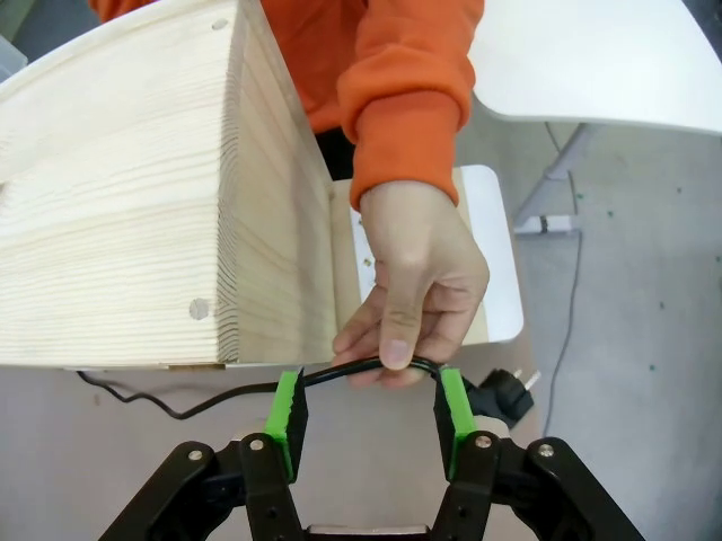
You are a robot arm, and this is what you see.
[request] I need the actual distance from the point at 212,104 to the point at 592,381, not the on-screen one.
[reply] 1472 mm
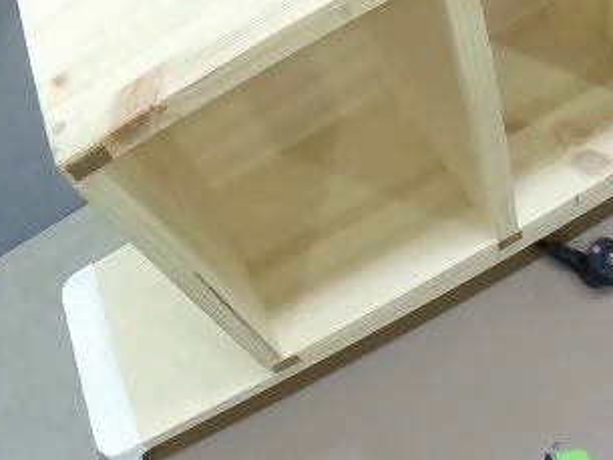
[request] I need the actual distance from the plug at 601,260 to the point at 338,360, not the on-screen one.
[reply] 229 mm
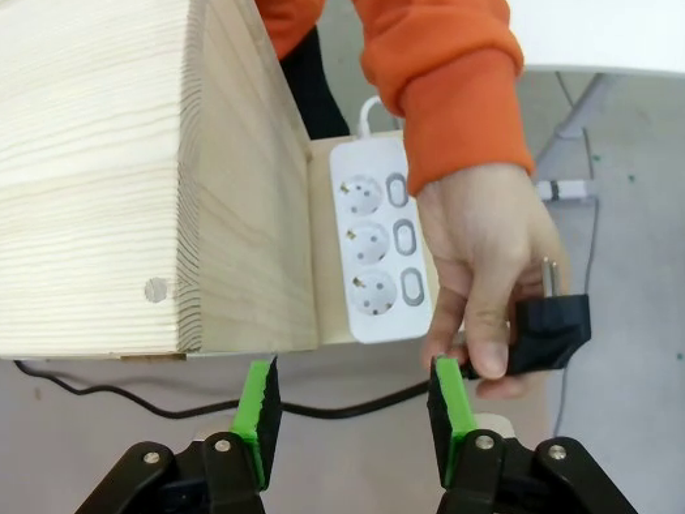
[request] I need the actual distance from the power strip at 379,243 to the point at 574,414, not the on-screen one.
[reply] 1179 mm
